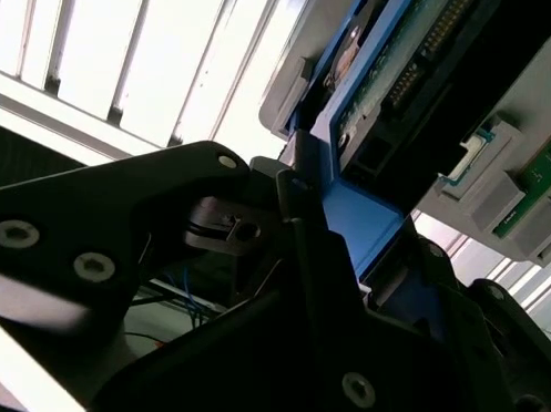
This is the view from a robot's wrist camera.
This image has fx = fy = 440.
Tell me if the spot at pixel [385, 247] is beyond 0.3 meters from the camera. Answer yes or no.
No.
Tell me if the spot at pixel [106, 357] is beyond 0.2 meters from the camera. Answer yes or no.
No.
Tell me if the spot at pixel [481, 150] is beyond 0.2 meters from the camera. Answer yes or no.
Yes.
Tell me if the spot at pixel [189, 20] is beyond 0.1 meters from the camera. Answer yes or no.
Yes.
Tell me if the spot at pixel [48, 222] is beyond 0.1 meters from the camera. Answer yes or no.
No.
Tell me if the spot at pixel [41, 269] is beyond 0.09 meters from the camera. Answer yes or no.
No.
